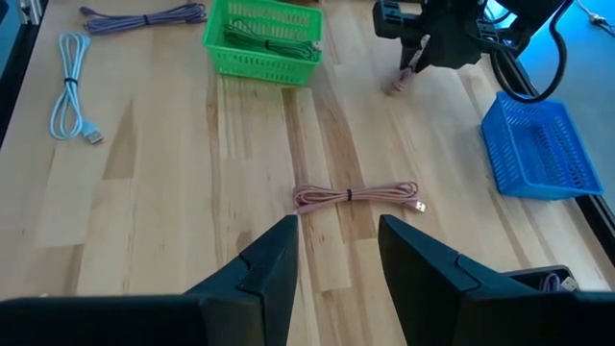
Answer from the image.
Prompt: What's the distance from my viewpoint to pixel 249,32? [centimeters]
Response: about 47 centimeters

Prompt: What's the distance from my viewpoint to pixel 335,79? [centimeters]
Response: about 48 centimeters

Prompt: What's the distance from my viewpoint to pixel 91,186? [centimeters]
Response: about 33 centimeters

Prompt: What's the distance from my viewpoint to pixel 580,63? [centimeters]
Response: about 218 centimeters

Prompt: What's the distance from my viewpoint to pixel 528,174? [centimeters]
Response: about 46 centimeters

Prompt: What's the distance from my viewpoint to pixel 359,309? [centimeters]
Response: about 33 centimeters

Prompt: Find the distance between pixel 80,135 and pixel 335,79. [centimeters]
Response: about 34 centimeters

